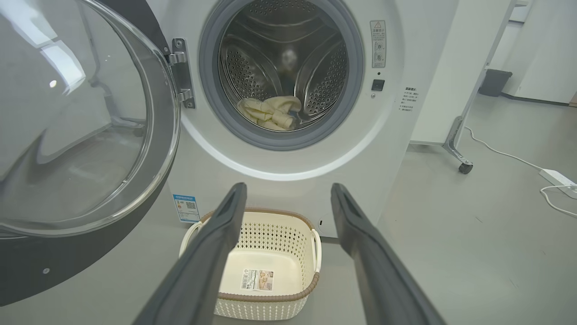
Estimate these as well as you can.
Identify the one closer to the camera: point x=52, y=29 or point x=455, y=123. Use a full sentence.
Out of point x=52, y=29 and point x=455, y=123, closest to the camera is point x=52, y=29.
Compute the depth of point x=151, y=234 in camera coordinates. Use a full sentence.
As far as I can tell, point x=151, y=234 is 27.0 in from the camera.
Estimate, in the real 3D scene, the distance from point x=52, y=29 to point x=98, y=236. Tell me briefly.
As the crow flies, point x=52, y=29 to point x=98, y=236 is 11.2 in.
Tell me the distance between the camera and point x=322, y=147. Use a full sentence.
From where the picture was taken, point x=322, y=147 is about 20.8 in away.
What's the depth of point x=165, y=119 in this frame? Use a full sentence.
Relative to the camera, point x=165, y=119 sits at a depth of 14.5 in.
